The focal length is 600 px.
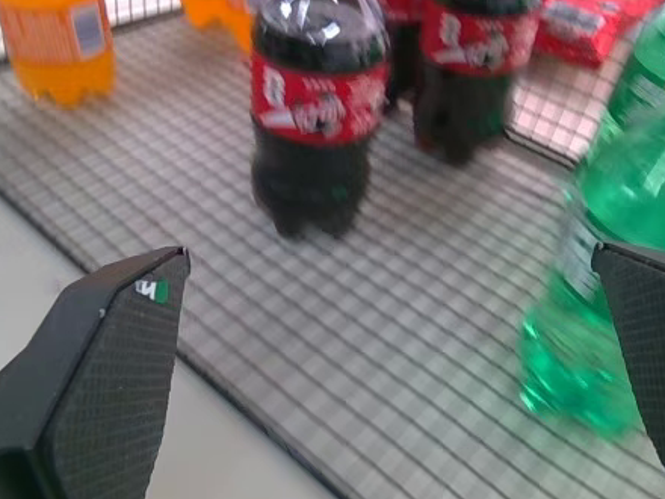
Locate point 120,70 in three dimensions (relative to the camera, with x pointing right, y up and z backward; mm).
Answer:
(-155, 131, -432)

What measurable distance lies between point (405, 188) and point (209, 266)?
129 mm

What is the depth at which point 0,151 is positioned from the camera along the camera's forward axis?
0.352 metres

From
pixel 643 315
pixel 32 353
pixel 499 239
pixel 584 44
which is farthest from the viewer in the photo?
pixel 584 44

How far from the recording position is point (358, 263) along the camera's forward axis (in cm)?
31.0

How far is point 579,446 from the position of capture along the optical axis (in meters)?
0.245

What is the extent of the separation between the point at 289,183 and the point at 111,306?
0.217 meters

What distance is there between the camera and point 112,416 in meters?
0.070

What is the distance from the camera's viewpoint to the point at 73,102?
14.83 inches

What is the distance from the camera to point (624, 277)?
9.2 centimetres

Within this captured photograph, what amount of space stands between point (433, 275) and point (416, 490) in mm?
114

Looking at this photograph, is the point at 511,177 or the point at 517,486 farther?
the point at 511,177

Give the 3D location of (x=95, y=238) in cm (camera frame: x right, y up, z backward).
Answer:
(-12.1, 0.6, -30.5)

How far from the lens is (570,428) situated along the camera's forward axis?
0.822ft

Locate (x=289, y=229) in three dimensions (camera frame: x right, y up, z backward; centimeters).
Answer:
(-2.2, 1.1, -30.7)

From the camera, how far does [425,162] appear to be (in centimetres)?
37.7

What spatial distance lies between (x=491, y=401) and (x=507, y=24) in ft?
0.609

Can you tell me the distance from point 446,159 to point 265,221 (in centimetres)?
12.8

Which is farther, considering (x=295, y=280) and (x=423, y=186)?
(x=423, y=186)

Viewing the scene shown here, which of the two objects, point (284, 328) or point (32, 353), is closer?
point (32, 353)

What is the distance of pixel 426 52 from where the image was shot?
1.063 ft

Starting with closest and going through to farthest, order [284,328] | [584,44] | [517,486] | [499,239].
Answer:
[517,486]
[284,328]
[499,239]
[584,44]

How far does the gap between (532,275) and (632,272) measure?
9.17 inches
